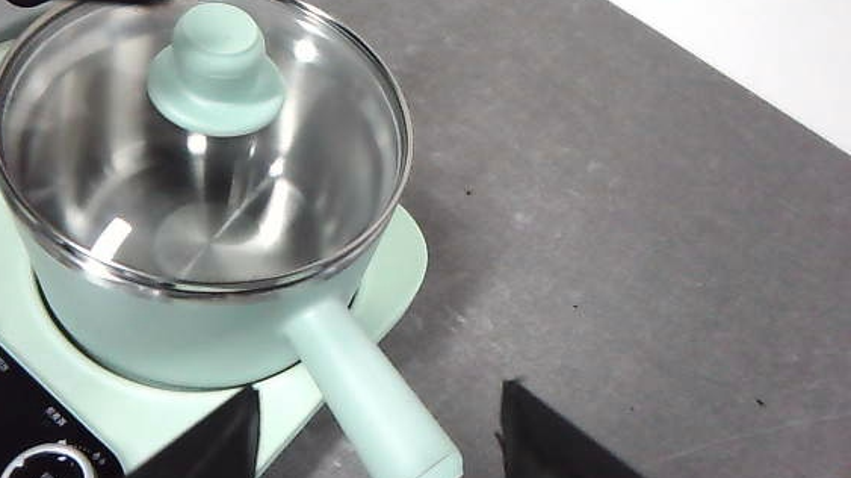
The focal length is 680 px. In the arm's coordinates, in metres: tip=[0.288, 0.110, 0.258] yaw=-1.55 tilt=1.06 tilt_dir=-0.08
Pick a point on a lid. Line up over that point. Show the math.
Lid: pixel (89, 207)
Going straight down, the gripper lands: below the picture
Error right in the picture ≈ -0.094 m
Error up in the picture ≈ 0.118 m
Picture right, in the arm's axes = (cos(yaw), sin(yaw)) = (cos(-1.55), sin(-1.55)) = (0.021, -1.000)
Picture up, in the arm's axes = (-sin(yaw), cos(yaw)) = (1.000, 0.021)
Move = error right × picture right + error up × picture up = -0.094 × (0.021, -1.000) + 0.118 × (1.000, 0.021) = (0.116, 0.096) m
Target = tip + move = (0.288, 0.110) + (0.116, 0.096) = (0.404, 0.206) m
Distance to move = √(0.116² + 0.096²) = 0.151 m
Lined up before the move (within 0.02 m)? 0.151 ≥ 0.02, so no
